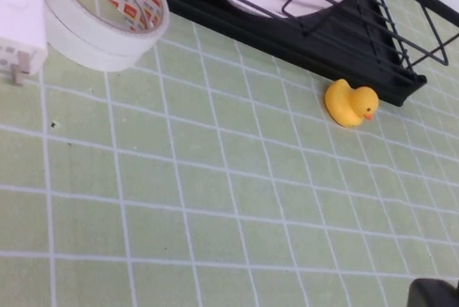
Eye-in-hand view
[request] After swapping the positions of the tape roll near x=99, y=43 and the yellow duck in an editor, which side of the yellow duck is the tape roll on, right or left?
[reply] right
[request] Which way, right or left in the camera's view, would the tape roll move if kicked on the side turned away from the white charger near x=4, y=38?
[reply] left
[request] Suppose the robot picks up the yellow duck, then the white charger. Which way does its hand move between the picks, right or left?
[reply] left
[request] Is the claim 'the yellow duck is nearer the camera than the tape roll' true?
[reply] no
